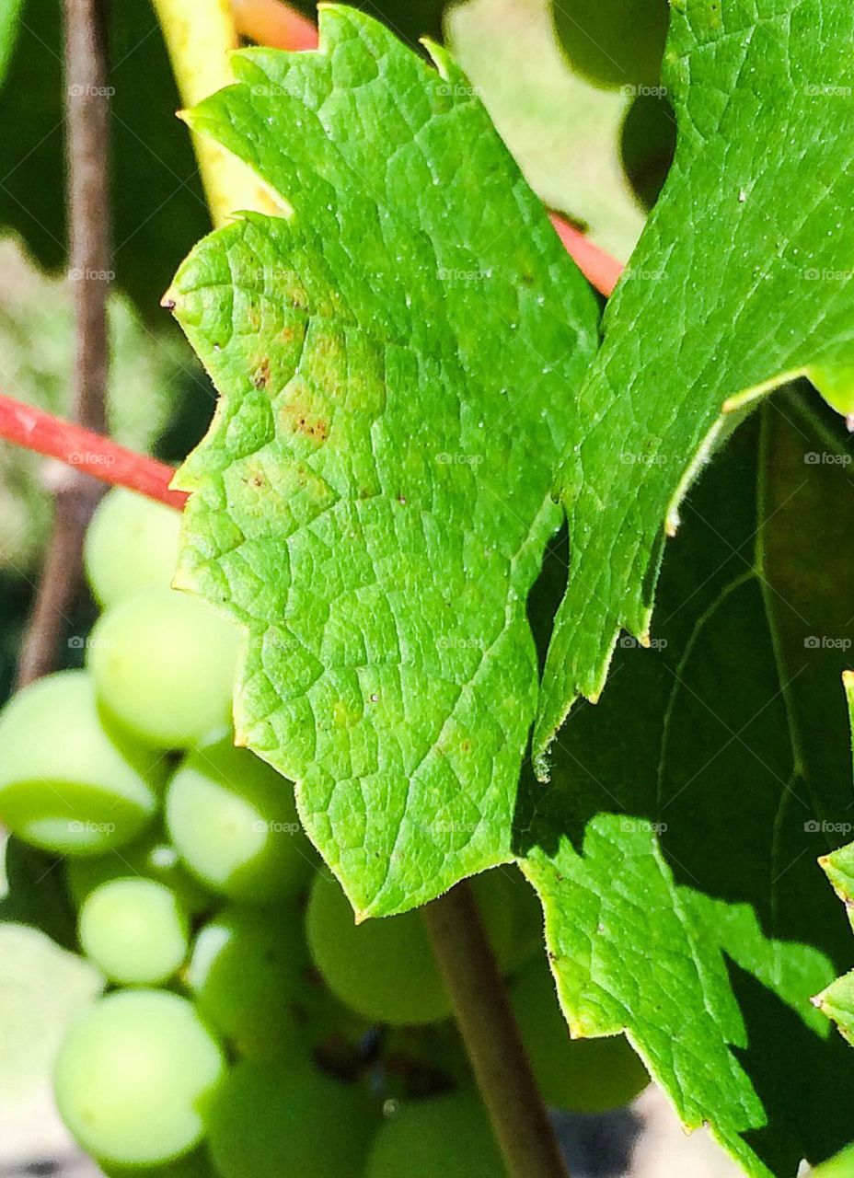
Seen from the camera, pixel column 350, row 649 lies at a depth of 5.3 inches.
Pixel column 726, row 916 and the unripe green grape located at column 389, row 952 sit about 1.0 inches from each other.
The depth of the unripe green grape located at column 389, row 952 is 6.1 inches.
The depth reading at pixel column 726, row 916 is 5.8 inches.
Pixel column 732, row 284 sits 5.2 inches from the camera.
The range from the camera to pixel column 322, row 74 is 5.7 inches.
